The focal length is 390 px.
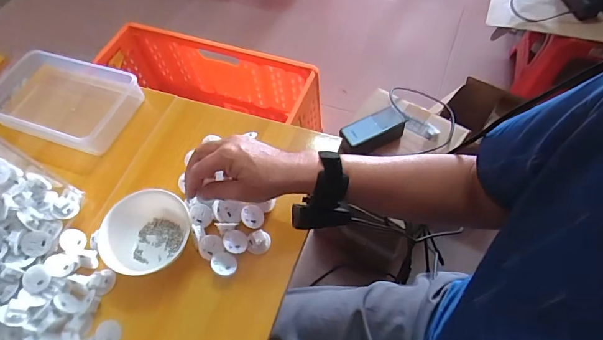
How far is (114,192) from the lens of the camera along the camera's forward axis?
1.966 ft

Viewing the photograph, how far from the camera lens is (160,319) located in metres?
0.491

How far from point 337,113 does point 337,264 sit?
1.541 ft

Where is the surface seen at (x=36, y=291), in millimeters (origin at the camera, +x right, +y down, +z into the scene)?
(-330, 151, 483)

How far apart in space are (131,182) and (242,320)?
28.8cm

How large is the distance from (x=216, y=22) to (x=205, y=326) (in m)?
1.389

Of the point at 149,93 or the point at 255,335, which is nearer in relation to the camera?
the point at 255,335

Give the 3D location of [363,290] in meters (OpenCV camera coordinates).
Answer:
(0.093, 0.180, 0.582)

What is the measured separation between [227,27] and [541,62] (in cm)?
115.4

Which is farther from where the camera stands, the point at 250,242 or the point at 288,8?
the point at 288,8

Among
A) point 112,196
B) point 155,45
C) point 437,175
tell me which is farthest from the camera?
point 155,45

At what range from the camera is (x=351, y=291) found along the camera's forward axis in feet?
1.920

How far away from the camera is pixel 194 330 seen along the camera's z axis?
488mm

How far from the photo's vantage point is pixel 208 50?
1.036 metres

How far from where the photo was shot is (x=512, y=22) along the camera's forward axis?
38.50 inches

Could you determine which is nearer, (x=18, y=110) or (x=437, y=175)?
(x=437, y=175)

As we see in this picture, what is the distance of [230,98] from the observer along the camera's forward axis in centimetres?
119.1

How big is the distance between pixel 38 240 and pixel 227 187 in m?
0.270

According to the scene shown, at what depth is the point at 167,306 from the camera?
0.499 m

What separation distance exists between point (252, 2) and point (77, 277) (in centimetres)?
130.2

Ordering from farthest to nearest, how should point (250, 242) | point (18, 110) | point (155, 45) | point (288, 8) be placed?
1. point (288, 8)
2. point (155, 45)
3. point (18, 110)
4. point (250, 242)

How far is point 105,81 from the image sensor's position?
27.29 inches

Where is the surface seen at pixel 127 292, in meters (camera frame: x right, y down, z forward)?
(-0.224, 0.158, 0.501)
